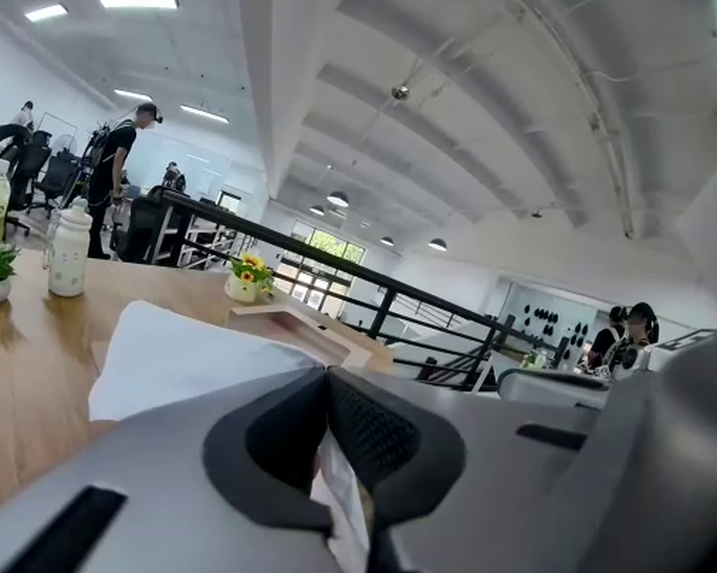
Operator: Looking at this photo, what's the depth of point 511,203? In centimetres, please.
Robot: 443.0 centimetres
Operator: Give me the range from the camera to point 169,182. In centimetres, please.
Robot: 275.6 centimetres
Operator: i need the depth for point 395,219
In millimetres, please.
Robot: 6408 millimetres
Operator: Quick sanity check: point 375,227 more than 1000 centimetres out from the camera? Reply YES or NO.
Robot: NO
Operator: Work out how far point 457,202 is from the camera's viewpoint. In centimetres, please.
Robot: 546.2 centimetres
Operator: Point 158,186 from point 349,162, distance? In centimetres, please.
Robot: 494.0 centimetres
